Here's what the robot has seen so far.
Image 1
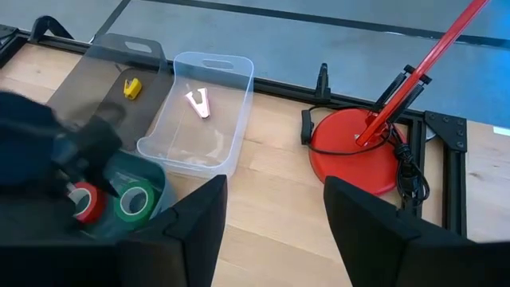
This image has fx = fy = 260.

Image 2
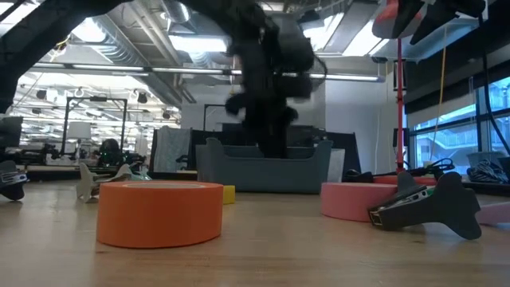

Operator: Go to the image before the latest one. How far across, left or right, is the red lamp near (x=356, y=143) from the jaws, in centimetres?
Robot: right: 13.2 cm
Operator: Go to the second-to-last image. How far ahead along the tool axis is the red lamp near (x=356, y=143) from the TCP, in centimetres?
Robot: 24.4 cm
